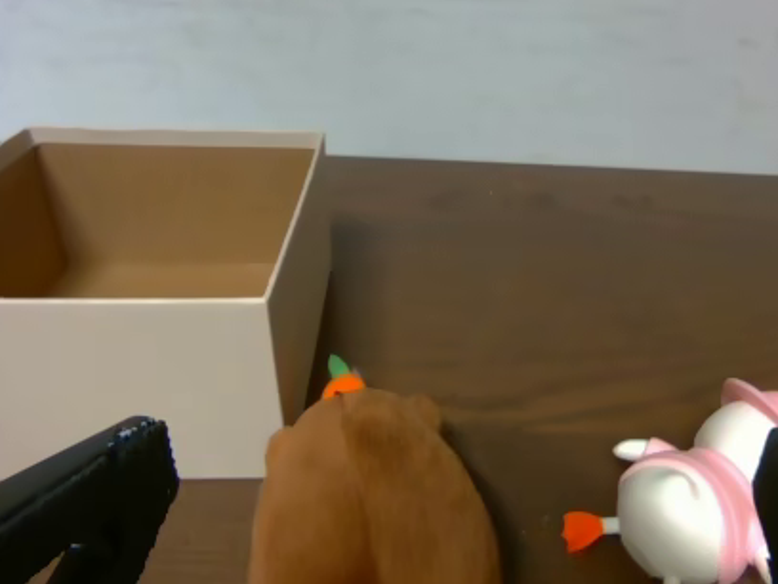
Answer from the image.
Is the right half of the image free of the duck at column 702, row 489? no
Consider two statements: the duck at column 702, row 489 is to the right of the brown plush at column 376, row 497, and the duck at column 702, row 489 is to the left of the brown plush at column 376, row 497. Which statement holds, the first claim or the second claim? the first claim
